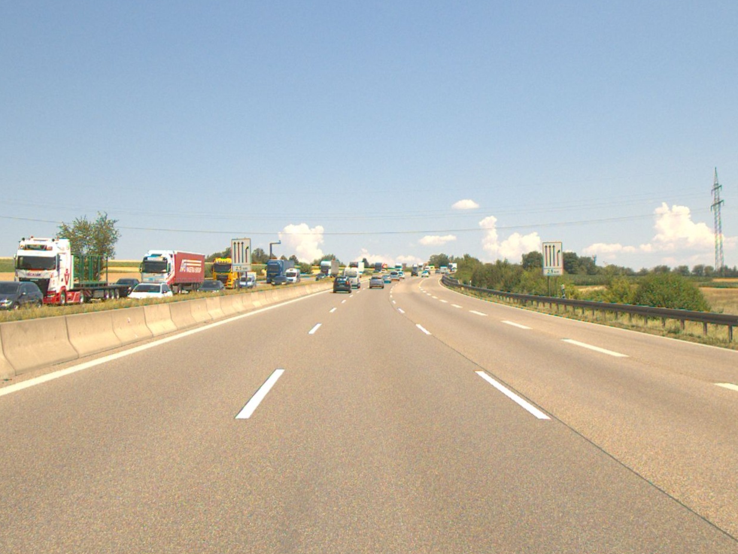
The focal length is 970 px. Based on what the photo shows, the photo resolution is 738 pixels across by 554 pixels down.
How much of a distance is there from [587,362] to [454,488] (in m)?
12.5

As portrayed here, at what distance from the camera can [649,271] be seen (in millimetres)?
45691

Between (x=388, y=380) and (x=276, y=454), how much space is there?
6823 millimetres

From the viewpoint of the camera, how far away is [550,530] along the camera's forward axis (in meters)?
6.12

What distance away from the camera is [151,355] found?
66.5 ft

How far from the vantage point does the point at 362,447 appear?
914 centimetres

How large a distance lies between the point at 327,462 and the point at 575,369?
10363 millimetres

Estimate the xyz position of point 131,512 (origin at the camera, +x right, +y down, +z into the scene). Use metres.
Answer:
(-1.58, 1.50, 6.45)

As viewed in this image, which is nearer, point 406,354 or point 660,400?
point 660,400

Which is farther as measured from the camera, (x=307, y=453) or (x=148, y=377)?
(x=148, y=377)

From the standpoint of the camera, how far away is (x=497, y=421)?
1100 cm

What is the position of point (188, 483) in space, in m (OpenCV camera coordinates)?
(-1.41, 1.53, 7.54)

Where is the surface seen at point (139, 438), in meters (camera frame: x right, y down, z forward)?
(-2.25, 1.51, 9.48)

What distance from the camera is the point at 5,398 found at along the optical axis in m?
12.7

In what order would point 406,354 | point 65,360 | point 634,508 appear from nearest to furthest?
point 634,508 → point 65,360 → point 406,354

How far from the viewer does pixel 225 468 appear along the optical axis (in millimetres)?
8182

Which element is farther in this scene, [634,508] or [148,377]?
[148,377]

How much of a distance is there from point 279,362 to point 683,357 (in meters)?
8.79

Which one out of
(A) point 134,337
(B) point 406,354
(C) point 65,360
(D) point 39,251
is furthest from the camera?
(D) point 39,251

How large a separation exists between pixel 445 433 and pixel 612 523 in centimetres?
386

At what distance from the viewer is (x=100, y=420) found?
1072 centimetres

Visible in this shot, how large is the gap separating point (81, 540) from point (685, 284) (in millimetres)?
41882

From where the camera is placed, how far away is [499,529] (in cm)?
621
